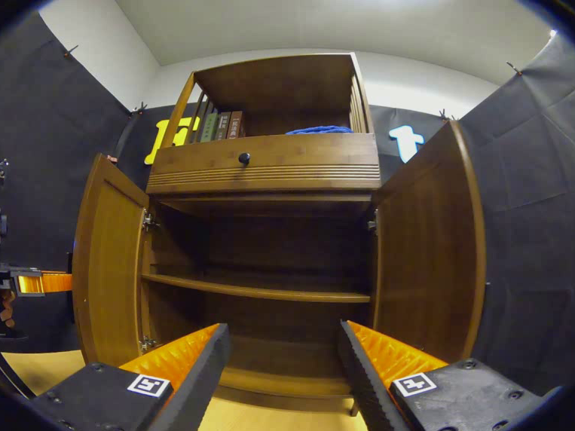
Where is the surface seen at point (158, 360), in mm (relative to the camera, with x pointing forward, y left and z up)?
(85, 62, -80)

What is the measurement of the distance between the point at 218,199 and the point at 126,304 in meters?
0.342

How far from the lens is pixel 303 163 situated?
48.2 cm

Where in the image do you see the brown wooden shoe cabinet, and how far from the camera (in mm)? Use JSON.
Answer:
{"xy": [263, 166], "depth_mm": 494}

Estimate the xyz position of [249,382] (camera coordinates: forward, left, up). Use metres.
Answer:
(0.429, 0.087, -0.437)

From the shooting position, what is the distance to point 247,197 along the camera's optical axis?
50.0 centimetres

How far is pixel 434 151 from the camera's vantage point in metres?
0.215

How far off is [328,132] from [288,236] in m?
0.414

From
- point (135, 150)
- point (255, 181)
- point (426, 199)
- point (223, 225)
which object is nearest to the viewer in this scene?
point (426, 199)

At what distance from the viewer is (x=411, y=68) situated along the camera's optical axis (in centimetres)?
187.9

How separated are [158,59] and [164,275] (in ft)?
9.265

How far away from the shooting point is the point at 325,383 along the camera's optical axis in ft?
1.437

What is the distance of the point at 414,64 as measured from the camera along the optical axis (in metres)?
1.916

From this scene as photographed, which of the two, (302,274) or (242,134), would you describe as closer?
(302,274)

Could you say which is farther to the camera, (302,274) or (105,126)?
(105,126)

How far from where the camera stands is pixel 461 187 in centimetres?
17.3

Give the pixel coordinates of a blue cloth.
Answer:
[319,129]

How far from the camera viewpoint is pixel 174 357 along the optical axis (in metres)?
0.092

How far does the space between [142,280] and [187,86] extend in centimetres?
73.1
